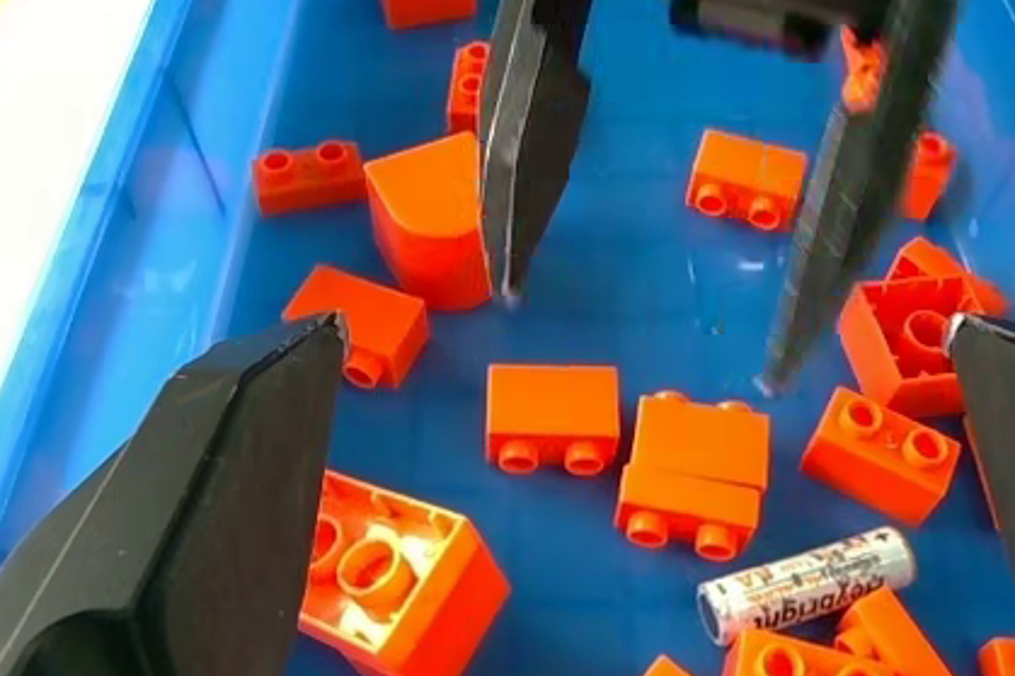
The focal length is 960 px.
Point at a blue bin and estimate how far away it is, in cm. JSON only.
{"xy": [265, 52], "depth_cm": 28.3}
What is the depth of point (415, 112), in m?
0.287
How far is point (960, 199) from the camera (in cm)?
26.7
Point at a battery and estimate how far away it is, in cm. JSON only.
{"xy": [788, 592], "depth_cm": 18.9}
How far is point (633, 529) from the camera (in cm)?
19.8
